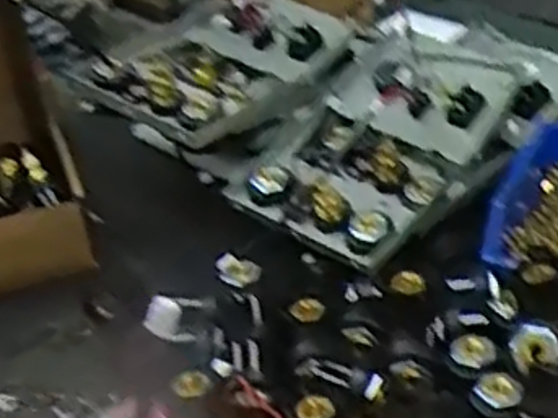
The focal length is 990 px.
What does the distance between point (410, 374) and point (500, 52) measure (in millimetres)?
405

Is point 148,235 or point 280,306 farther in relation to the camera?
point 148,235

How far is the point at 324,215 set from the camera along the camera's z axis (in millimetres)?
784

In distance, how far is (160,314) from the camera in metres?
0.40

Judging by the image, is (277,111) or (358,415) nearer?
(358,415)

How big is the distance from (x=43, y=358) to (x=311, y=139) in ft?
0.98

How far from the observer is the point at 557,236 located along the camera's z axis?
2.394ft

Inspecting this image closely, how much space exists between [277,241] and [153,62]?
0.22 meters

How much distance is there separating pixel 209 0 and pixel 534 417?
567 millimetres

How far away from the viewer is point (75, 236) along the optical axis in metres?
0.78

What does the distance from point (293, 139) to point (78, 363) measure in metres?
0.27

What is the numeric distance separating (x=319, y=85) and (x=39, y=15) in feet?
1.42

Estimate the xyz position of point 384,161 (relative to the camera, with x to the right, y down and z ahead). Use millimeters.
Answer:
(89, -39, 830)

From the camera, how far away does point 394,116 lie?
84.2 cm

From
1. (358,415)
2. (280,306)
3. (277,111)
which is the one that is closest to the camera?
(358,415)

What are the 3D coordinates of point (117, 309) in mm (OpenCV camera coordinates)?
(-114, 74, 733)

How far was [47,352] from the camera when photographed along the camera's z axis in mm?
720

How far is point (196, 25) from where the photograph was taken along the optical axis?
3.220 ft

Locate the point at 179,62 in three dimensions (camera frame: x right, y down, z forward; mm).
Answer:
(-88, -133, 945)

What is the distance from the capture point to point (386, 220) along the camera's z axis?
0.76 m

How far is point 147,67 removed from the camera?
35.92 inches

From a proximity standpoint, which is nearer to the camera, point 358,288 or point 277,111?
point 358,288

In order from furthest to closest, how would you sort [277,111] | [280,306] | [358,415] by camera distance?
1. [277,111]
2. [280,306]
3. [358,415]
